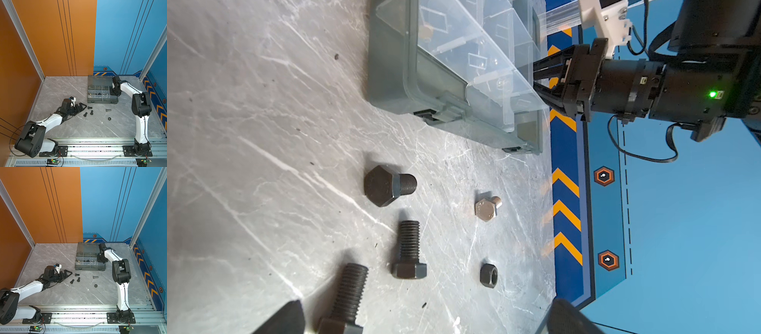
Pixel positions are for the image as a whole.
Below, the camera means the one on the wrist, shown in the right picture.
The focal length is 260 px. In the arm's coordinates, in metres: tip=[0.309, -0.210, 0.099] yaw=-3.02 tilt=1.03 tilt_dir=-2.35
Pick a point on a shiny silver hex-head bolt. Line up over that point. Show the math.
Shiny silver hex-head bolt: at (487, 208)
Spot straight below the gripper: (303, 274)
Offset right in the picture ~ 0.210 m
Offset up in the picture ~ 0.028 m
Picture right, in the arm's axes = (cos(yaw), sin(yaw)) = (cos(-3.02), sin(-3.02)) = (-0.993, -0.121)
Picture up, in the arm's axes = (-sin(yaw), cos(yaw)) = (0.121, -0.993)
Move = offset right * picture right + offset up * picture up = 0.210 * (-0.993, -0.121) + 0.028 * (0.121, -0.993) = (-0.205, -0.053) m
Target = tip + move = (0.309, -0.210) + (-0.205, -0.053) = (0.104, -0.263) m
Length of the move = sqrt((-0.205)**2 + (-0.053)**2) = 0.212 m
Lined up to begin with (within 0.02 m)? 0.212 >= 0.02, so no
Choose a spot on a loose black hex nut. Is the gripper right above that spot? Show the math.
Loose black hex nut: at (488, 275)
Spot straight below the gripper: (303, 274)
Offset right in the picture ~ 0.226 m
Offset up in the picture ~ -0.049 m
Picture right, in the arm's axes = (cos(yaw), sin(yaw)) = (cos(-3.02), sin(-3.02)) = (-0.993, -0.121)
Picture up, in the arm's axes = (-sin(yaw), cos(yaw)) = (0.121, -0.993)
Move = offset right * picture right + offset up * picture up = 0.226 * (-0.993, -0.121) + (-0.049) * (0.121, -0.993) = (-0.230, 0.021) m
Target = tip + move = (0.309, -0.210) + (-0.230, 0.021) = (0.079, -0.189) m
Length of the move = sqrt((-0.230)**2 + 0.021**2) = 0.231 m
Lined up (within 0.02 m)? 0.231 >= 0.02, so no
